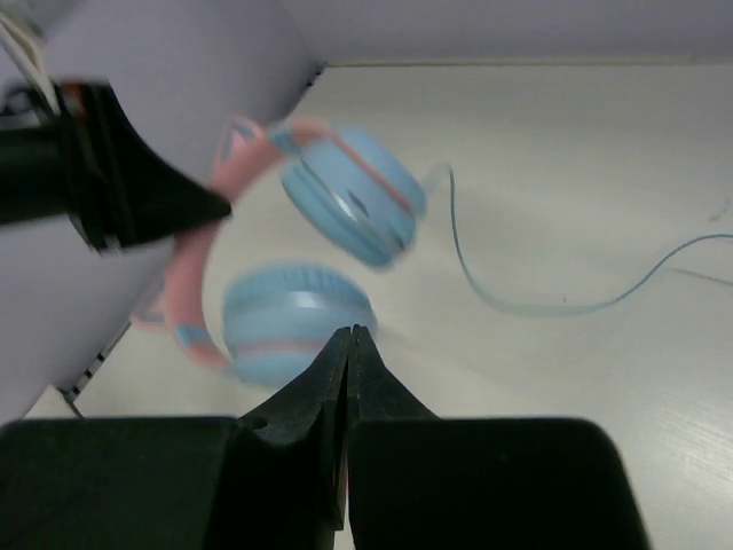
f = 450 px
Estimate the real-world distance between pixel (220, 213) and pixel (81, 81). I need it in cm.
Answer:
About 11.6 centimeters.
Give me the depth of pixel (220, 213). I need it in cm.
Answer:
About 33.0 centimeters.
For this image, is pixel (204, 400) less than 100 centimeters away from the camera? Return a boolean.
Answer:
True
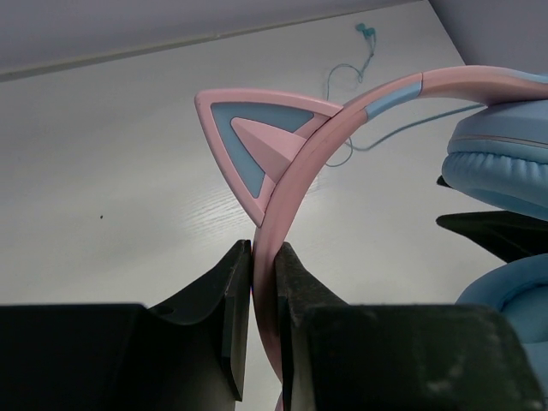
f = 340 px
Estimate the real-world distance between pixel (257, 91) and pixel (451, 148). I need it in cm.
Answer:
About 8.8 centimeters.
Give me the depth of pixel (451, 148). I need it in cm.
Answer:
About 14.5 centimeters.
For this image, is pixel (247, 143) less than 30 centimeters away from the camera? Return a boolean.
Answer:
True
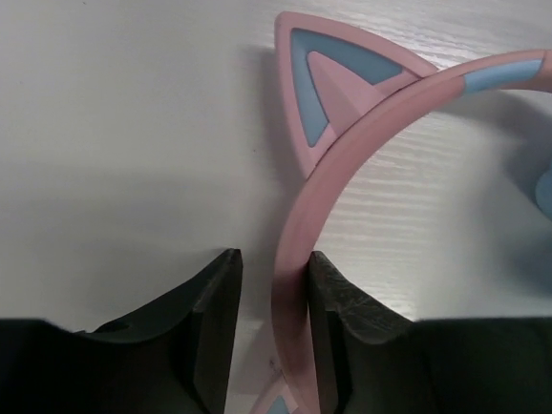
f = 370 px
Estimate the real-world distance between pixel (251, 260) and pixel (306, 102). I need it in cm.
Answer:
About 6.4 centimeters.
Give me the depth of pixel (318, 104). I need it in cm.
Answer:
About 12.1 centimeters.
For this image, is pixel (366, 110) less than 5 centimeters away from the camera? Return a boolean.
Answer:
False
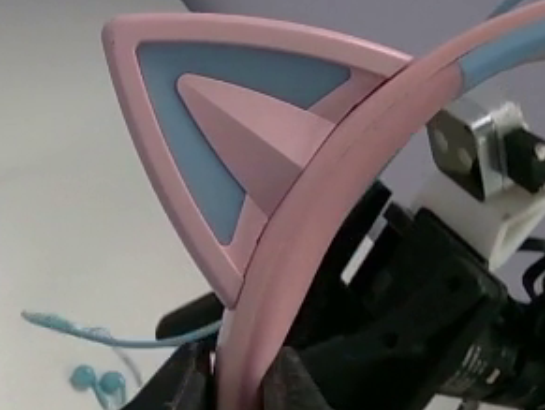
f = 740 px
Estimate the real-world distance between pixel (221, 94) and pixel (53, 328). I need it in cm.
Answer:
About 46.5 centimeters.
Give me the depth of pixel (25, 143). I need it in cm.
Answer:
About 63.6 centimeters.
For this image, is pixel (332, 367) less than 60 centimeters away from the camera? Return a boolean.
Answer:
True
